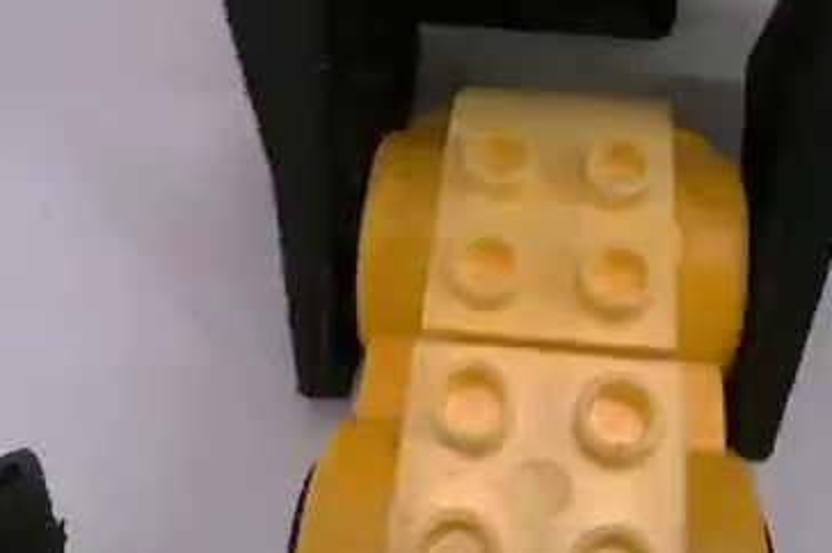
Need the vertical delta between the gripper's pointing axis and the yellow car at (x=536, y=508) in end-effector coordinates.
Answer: Down by 0.7 centimetres.
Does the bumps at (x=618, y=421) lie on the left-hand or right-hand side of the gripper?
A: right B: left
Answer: A
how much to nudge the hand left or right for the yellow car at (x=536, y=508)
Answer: Right by 0.5 centimetres.
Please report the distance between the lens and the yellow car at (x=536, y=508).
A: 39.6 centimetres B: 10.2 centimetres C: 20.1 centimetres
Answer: B
